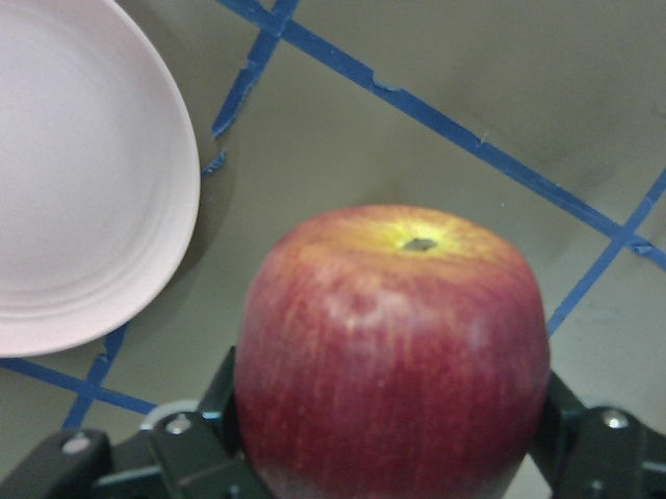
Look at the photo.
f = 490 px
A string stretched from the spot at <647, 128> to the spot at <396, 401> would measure 27 centimeters.
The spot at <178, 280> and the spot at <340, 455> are 21 centimeters apart.
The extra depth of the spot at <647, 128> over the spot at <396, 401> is 19 centimeters.
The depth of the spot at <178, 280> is 28 centimeters.
